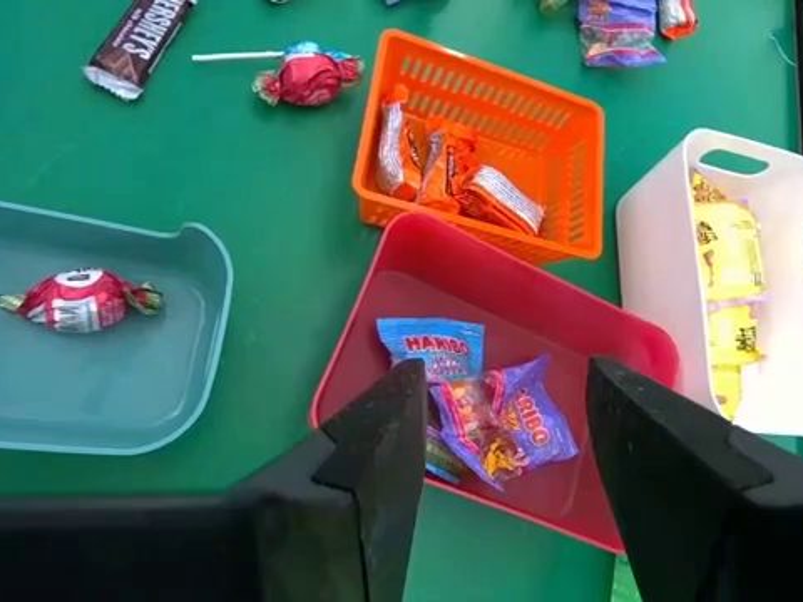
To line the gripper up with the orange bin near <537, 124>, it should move 48 millimetres right and 37 millimetres up.
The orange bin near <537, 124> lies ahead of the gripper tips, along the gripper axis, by 294 millimetres.
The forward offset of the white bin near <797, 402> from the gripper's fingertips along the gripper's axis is 229 millimetres.
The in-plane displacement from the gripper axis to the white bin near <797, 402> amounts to 228 millimetres right and 142 millimetres down.
